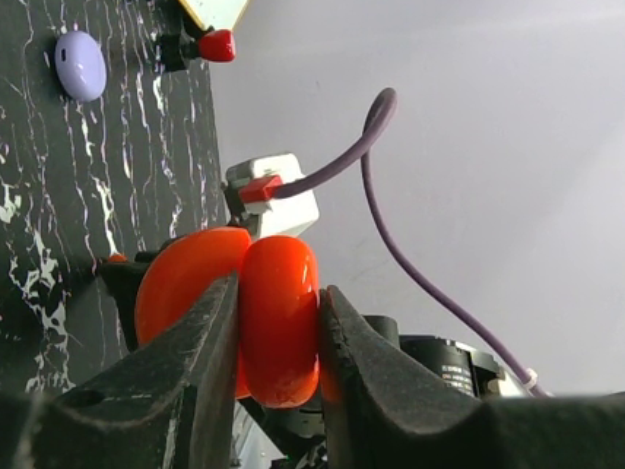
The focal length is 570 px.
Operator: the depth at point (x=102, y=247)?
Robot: 43.4 cm
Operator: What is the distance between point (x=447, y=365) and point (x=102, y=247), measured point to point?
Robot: 26.7 cm
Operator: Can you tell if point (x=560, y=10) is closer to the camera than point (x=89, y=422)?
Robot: nope
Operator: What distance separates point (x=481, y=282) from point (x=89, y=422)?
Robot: 87.1 cm
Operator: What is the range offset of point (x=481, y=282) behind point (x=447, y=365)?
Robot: 53.3 cm
